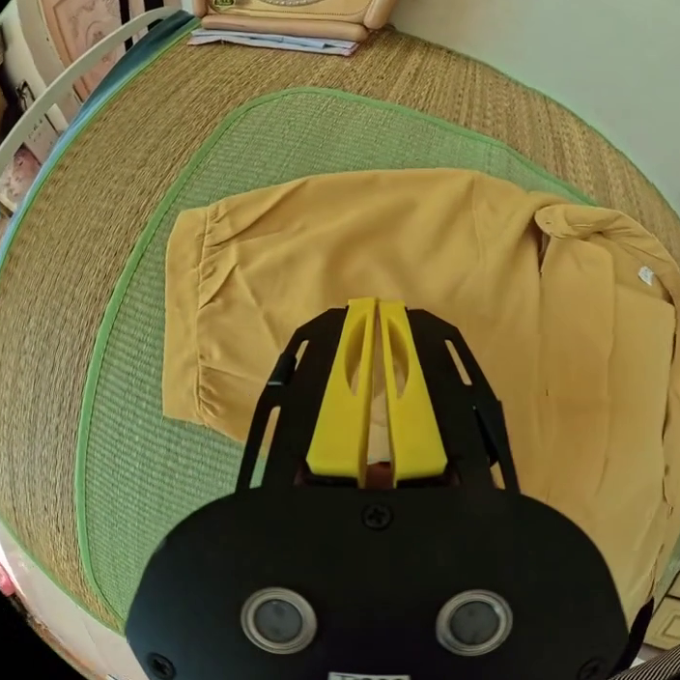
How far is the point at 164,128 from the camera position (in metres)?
0.225

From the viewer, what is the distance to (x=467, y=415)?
0.071m

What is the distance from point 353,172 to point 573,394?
1.034 ft

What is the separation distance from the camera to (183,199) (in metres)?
0.216

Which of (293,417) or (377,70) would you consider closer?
(293,417)

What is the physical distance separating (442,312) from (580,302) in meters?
0.181

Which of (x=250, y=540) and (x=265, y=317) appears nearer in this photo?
(x=250, y=540)

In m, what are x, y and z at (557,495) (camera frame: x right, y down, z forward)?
(0.216, 0.171, 0.198)

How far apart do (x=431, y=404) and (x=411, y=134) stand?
301 mm

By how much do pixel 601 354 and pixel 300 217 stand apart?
0.353m

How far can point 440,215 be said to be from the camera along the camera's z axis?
0.720 feet

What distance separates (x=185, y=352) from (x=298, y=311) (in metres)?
0.095

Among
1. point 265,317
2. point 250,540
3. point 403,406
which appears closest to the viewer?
point 250,540

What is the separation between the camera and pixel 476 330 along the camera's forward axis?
213mm

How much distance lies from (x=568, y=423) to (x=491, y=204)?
0.242m

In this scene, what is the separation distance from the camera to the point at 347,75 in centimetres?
25.2

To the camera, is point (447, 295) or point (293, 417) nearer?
point (293, 417)

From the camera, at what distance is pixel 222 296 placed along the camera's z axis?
0.202m

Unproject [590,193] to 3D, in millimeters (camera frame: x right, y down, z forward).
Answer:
(374, -215, 254)

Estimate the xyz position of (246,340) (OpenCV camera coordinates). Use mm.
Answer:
(-70, 1, 200)

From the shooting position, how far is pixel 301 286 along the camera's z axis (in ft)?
0.672

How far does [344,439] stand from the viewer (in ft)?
0.233

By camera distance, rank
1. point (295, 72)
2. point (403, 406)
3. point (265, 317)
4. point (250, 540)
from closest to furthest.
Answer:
point (250, 540)
point (403, 406)
point (265, 317)
point (295, 72)
